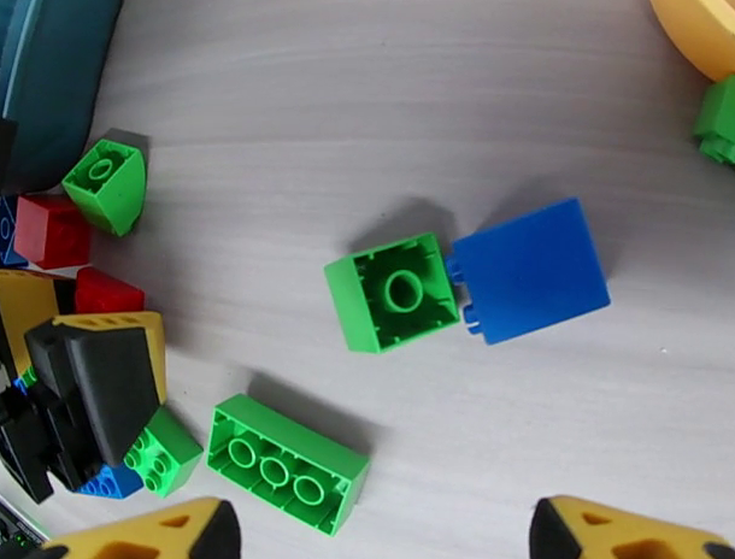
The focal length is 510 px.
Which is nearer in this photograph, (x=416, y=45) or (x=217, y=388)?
(x=416, y=45)

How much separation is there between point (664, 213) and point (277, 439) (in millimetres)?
159

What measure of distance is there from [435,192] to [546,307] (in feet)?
0.197

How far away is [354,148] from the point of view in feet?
0.592

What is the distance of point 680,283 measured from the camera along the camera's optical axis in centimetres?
14.4

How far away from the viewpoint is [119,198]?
0.682 ft

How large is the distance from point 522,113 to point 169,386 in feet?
0.646

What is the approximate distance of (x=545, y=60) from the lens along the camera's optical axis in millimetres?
151

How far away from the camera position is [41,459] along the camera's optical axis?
5.94 inches

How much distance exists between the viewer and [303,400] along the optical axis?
0.663 ft

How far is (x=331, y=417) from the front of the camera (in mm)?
198

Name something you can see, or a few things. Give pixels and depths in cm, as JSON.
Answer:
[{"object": "long green lego", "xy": [288, 463], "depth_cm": 18.6}, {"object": "yellow tub", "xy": [697, 24], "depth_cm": 9.8}]

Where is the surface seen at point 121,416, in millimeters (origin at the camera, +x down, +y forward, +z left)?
(52, 173, 95)

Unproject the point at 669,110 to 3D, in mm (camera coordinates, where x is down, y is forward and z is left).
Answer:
(-56, 138, -98)

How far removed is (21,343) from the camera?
211 millimetres

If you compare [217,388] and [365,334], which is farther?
[217,388]

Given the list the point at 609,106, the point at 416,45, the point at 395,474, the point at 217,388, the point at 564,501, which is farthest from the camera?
the point at 217,388

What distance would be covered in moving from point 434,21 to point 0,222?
27.6 cm
